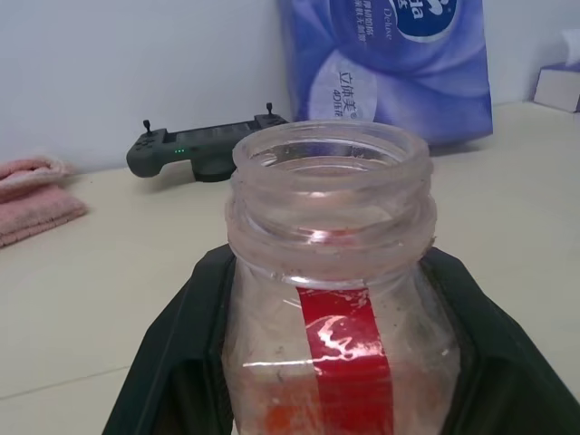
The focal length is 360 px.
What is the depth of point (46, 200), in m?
0.397
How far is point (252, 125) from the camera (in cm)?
46.9
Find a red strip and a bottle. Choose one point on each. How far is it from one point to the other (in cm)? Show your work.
Red strip: pixel (351, 362), depth ≈ 6.1 cm
Bottle: pixel (341, 346), depth ≈ 6.2 cm
Gap in the image plane ≈ 0.3 cm
Depth gap = 6.2 - 6.1 = 0.1 cm
Distance = √(gap in the image plane² + depth gap²) = √(0.3² + 0.1²) = 0.3 cm
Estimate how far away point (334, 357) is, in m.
0.061
